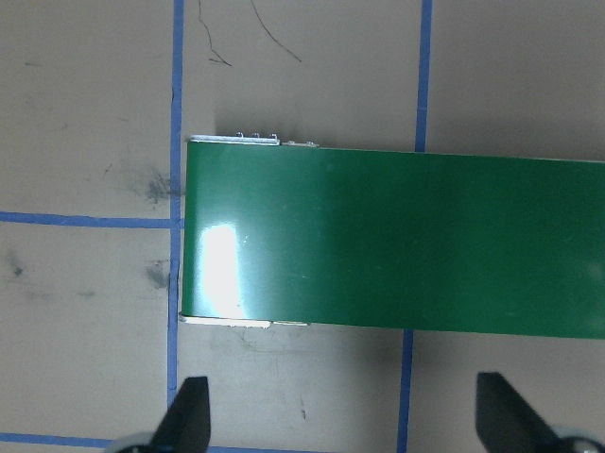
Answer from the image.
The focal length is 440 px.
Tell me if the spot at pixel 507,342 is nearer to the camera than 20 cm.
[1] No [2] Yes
1

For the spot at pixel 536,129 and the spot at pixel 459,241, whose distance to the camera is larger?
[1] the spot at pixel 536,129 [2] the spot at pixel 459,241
1

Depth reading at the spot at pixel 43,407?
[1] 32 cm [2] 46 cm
2

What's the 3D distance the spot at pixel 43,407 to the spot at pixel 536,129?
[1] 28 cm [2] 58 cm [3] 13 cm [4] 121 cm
2

